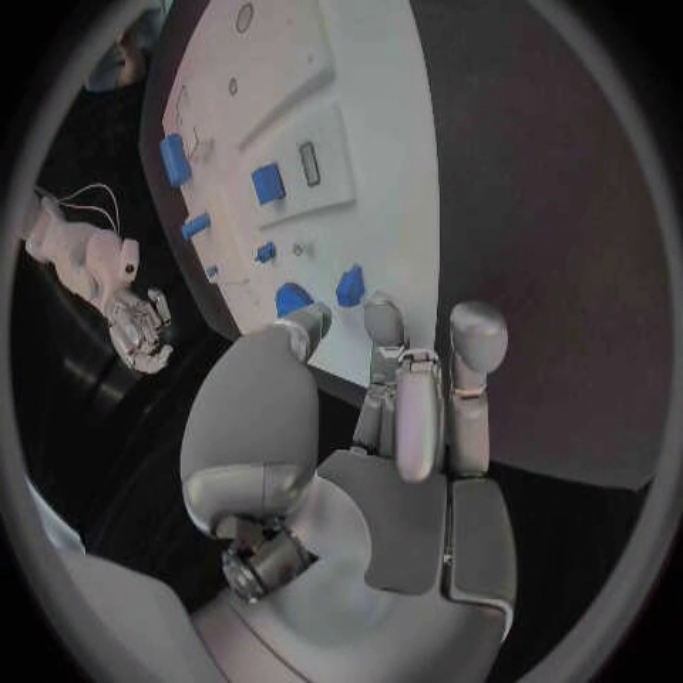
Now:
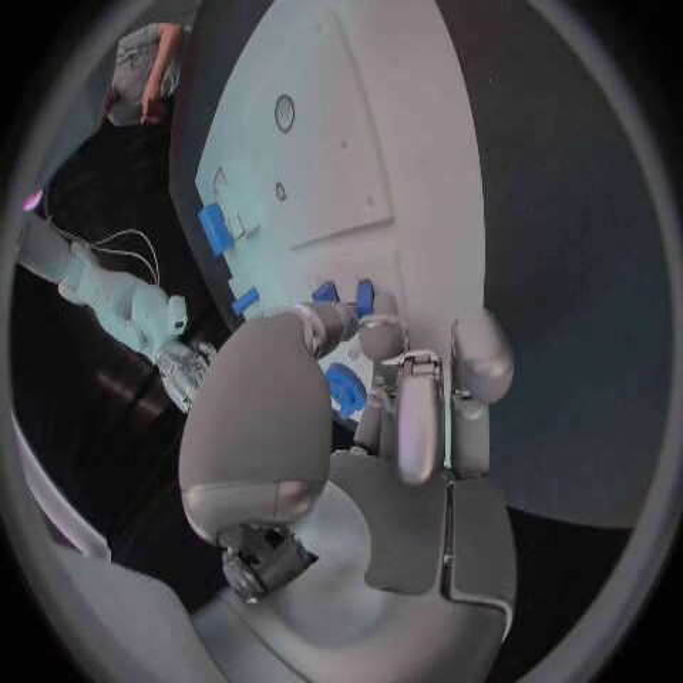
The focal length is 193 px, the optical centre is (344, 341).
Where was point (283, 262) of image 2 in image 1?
[232, 169]
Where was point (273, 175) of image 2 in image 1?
[229, 76]
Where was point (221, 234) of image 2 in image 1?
[179, 163]
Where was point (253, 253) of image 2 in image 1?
[207, 175]
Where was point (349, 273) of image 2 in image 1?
[289, 148]
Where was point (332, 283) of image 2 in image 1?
[273, 167]
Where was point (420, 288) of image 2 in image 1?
[362, 141]
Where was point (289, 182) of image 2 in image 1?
[241, 76]
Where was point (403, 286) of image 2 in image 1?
[344, 144]
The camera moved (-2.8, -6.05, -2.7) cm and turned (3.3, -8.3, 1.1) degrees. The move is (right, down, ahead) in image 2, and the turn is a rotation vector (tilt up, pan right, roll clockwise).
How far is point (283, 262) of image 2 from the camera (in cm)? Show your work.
Match in image 1: (232, 169)
Lens distortion: too large to triangulate
Depth ≈ 19.6 cm
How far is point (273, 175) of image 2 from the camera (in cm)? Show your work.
Match in image 1: (229, 76)
Lens distortion: too large to triangulate
Depth ≈ 13.2 cm
